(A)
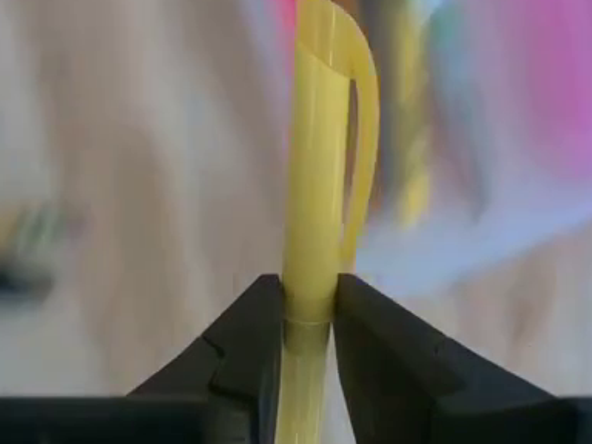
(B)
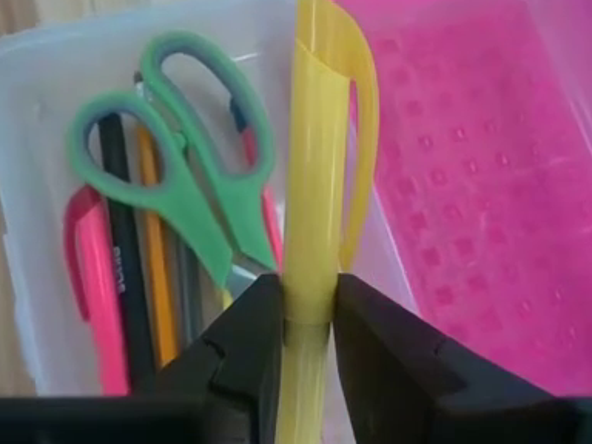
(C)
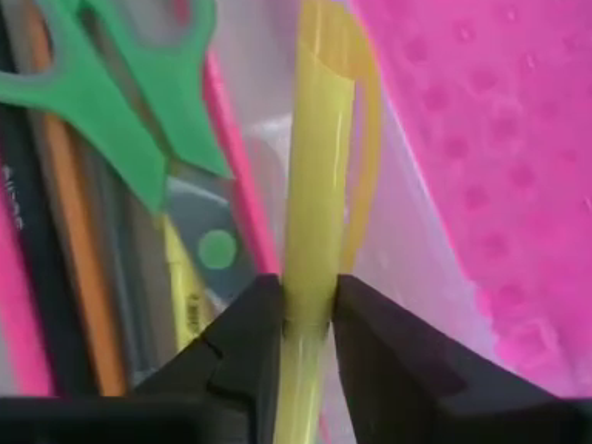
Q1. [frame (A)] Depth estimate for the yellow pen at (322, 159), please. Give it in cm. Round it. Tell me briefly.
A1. 9 cm.

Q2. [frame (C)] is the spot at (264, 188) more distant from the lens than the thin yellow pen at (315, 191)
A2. yes

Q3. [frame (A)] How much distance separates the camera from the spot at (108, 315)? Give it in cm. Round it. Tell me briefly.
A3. Somewhere near 17 cm.

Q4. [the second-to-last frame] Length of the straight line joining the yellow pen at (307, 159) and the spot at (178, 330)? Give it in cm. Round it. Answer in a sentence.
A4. The distance is about 12 cm.

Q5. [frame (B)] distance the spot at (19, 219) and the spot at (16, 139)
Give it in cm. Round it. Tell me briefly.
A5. Best guess: 3 cm.

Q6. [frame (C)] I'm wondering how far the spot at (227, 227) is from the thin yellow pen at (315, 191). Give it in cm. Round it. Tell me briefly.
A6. Close to 5 cm.

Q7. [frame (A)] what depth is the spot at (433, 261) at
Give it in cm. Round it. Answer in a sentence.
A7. That's 22 cm.

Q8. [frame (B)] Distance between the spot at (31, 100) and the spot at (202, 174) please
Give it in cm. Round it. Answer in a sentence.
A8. I get 8 cm.

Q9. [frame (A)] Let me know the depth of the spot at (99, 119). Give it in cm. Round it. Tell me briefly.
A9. About 16 cm from the camera.

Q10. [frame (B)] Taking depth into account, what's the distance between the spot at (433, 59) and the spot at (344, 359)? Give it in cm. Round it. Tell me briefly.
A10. 19 cm

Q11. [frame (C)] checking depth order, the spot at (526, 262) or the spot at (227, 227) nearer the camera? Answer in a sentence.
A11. I'd say the spot at (227, 227).

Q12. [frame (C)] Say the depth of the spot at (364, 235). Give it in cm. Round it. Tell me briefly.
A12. Approximately 15 cm.

